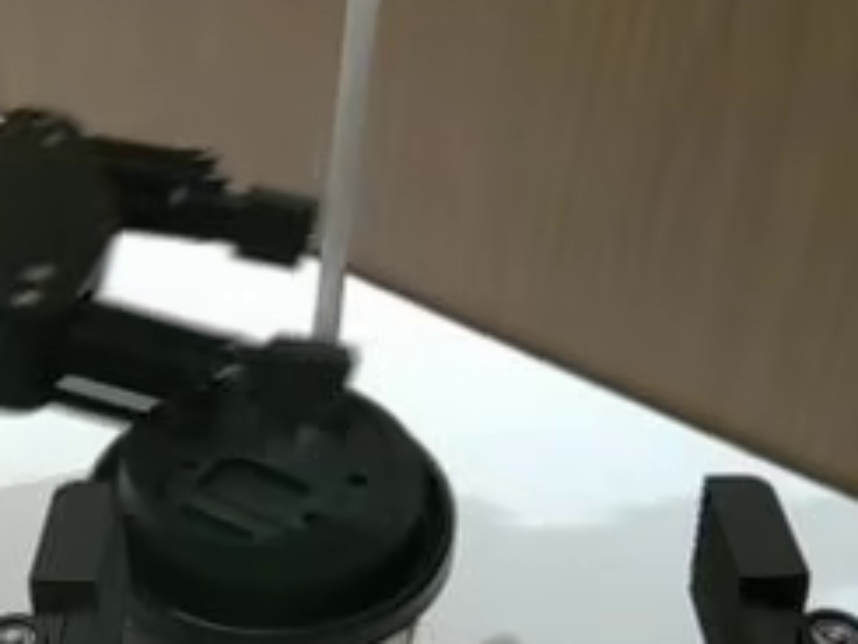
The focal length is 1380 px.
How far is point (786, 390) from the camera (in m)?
0.507
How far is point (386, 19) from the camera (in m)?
0.560
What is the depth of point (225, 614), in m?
0.297
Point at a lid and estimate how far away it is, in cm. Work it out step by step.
Location: (267, 523)
Edge pixels: (240, 385), (319, 624)
Span in the image = √((319 - 240)² + (624 - 385)²) = 252 px
Real span ≈ 5.9 cm
Depth = focal length × real span / span in the image = 1380 × 5.9 / 252 = 32.3 cm
